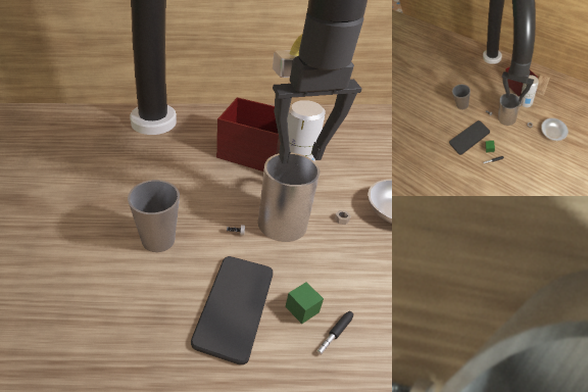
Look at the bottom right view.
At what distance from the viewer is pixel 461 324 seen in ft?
0.723

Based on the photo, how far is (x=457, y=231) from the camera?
0.216 m

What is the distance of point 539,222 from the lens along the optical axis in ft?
0.689

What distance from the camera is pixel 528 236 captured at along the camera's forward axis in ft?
0.694

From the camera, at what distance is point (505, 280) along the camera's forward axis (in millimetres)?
215
